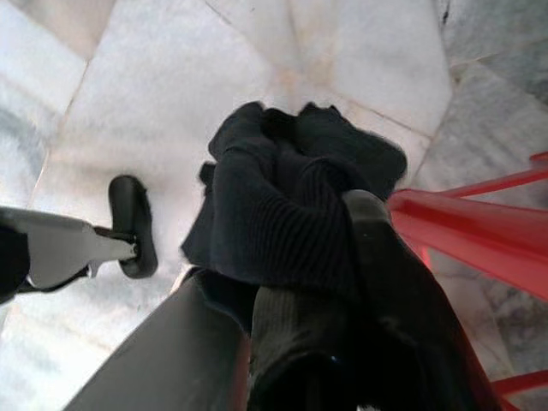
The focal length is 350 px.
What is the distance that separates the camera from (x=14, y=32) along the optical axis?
621 millimetres

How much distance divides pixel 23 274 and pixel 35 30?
0.514m

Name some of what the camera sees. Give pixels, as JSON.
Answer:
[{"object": "red hanger", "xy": [479, 231]}, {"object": "bunched black garment", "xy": [283, 196]}]

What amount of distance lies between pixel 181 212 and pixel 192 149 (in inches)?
4.62

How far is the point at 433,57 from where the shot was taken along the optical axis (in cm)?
62.4

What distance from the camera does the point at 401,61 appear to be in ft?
2.045

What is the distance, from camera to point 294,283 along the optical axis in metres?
0.060

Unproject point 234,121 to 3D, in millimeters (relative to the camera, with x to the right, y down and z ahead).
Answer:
(-18, -35, 151)

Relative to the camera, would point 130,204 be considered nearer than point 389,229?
No

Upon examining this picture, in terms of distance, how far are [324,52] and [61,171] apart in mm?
529

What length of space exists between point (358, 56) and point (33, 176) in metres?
0.635

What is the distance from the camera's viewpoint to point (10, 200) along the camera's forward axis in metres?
0.643

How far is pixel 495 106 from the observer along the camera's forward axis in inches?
24.83

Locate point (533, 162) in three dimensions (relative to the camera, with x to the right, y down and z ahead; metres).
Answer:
(0.481, -0.075, 0.641)

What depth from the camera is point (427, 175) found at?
63.8cm

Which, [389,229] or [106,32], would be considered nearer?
[389,229]

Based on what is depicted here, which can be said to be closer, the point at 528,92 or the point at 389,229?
the point at 389,229

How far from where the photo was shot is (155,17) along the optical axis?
24.16 inches
